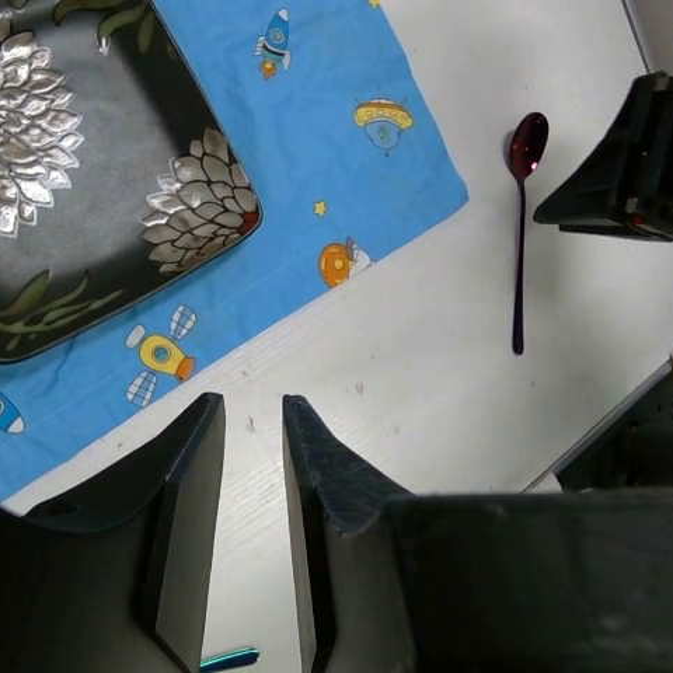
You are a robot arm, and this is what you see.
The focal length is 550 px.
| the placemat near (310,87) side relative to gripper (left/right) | right |
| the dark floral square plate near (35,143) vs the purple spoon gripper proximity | dark floral square plate |
